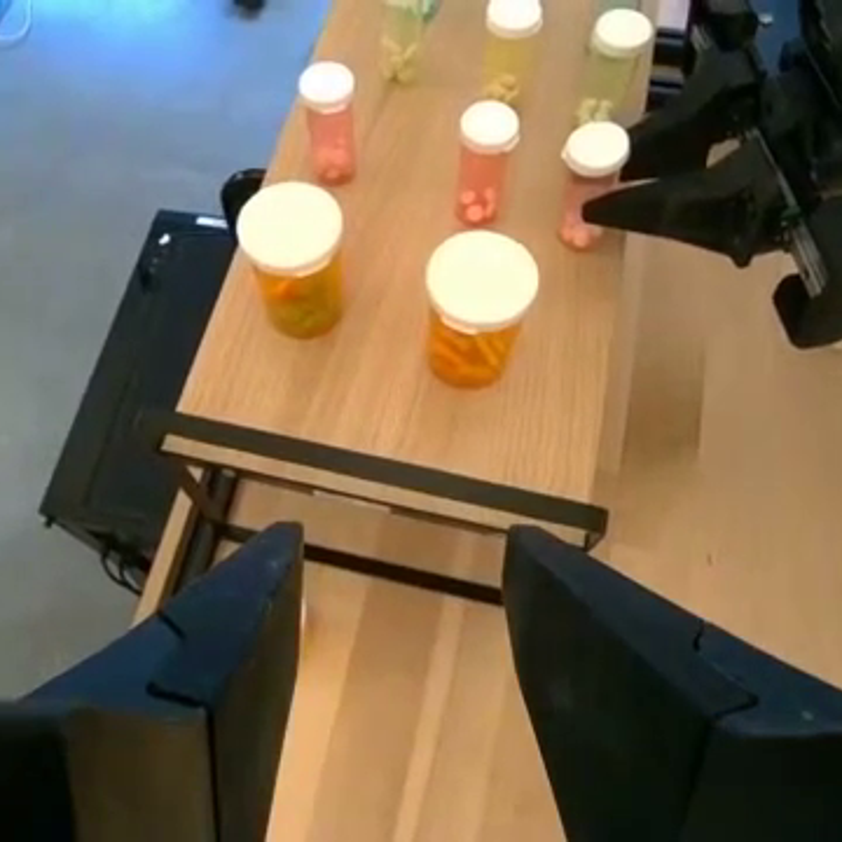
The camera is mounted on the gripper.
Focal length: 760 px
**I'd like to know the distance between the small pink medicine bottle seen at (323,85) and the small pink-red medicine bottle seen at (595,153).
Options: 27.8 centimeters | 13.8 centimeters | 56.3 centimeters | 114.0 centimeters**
13.8 centimeters

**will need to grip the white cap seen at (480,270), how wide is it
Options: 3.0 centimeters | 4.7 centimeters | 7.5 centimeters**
4.7 centimeters

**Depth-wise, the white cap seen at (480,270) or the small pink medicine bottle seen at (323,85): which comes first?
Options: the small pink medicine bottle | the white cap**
the white cap

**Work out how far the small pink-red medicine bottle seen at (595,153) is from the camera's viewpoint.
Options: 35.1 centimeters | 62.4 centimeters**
35.1 centimeters

